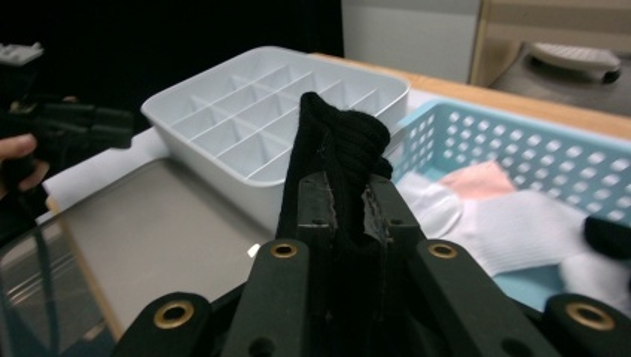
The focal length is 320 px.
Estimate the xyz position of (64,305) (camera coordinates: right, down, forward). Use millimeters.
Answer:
(-242, 123, 311)

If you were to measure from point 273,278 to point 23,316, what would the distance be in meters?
0.383

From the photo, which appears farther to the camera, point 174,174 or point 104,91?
point 104,91

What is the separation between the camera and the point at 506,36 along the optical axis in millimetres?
1295

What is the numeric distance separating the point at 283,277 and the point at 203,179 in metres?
0.377

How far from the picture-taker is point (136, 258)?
34.4 centimetres

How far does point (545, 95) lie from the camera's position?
1.490 meters

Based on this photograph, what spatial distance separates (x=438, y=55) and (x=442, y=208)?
4.636 ft

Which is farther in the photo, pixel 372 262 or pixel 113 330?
pixel 113 330

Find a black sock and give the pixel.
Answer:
(335, 156)

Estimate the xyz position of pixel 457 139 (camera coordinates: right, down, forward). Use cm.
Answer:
(15.1, -4.2, 33.9)

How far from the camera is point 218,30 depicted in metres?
1.333

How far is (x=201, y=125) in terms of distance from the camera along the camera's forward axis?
471 millimetres

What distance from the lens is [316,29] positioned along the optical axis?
1.605 m

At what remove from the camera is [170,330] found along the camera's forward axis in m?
0.053

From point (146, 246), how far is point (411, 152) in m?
0.302

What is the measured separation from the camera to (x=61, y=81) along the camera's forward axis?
101.4 cm
